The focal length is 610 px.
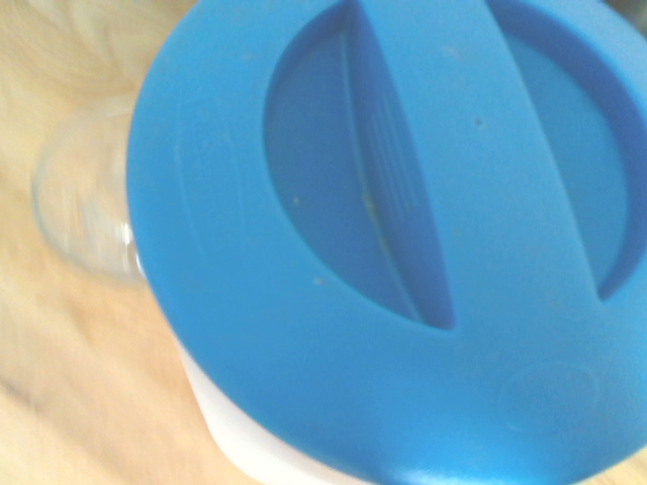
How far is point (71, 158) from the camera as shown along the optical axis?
394mm

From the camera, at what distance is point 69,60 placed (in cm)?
40.8

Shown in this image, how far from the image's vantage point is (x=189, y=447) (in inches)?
14.49

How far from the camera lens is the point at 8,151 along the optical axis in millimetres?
390

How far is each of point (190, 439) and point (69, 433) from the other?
6.9cm

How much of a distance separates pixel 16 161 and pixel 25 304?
0.091 m

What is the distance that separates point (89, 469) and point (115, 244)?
0.438ft

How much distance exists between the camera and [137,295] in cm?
38.2

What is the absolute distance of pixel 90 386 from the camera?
36.7 cm

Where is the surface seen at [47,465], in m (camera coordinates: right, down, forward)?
(-0.160, 0.131, 0.355)

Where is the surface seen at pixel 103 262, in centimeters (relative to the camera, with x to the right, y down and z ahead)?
(-13.8, 1.6, 38.3)

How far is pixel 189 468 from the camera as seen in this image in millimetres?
365

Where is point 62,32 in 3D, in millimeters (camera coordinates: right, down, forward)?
(-175, -136, 412)

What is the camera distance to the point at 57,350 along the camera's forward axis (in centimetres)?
36.8

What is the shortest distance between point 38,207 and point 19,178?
0.89 inches

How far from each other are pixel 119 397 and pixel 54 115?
18.4cm

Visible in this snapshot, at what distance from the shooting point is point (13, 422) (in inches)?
14.01

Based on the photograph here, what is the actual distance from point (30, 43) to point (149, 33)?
7.6 centimetres
